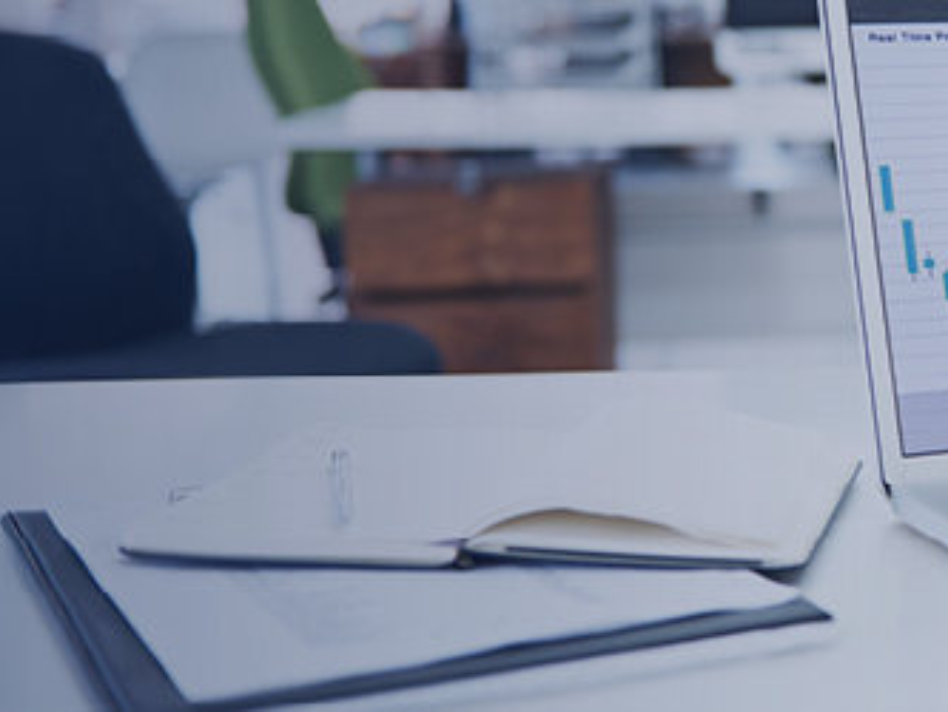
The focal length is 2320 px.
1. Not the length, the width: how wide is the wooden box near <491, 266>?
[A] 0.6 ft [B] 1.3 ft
B
